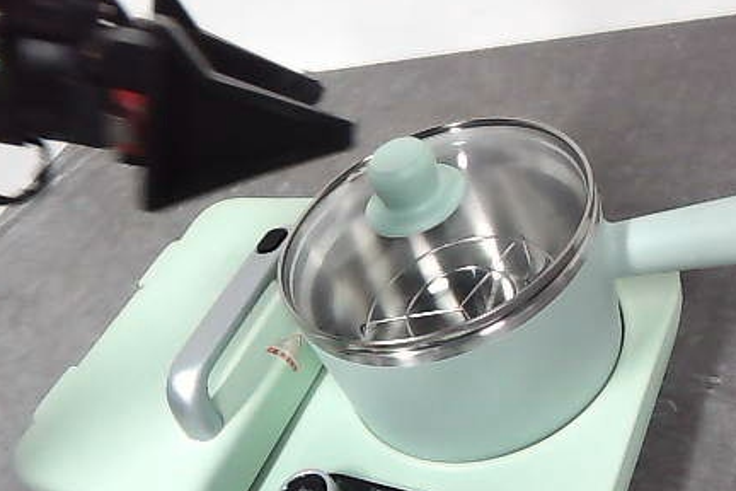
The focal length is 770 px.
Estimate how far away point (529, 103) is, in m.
0.668
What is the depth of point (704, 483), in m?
0.388
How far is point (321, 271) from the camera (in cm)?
39.3
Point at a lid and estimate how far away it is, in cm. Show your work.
Location: (450, 232)
Edge pixels: (291, 311), (588, 168)
Size in pixels = sqrt((588 - 291)^2 + (311 - 168)^2) = 330 px
Physical size ≈ 15.1 cm
Depth = focal length * physical size / size in pixels = 770 * 15.1 / 330 = 35.2 cm
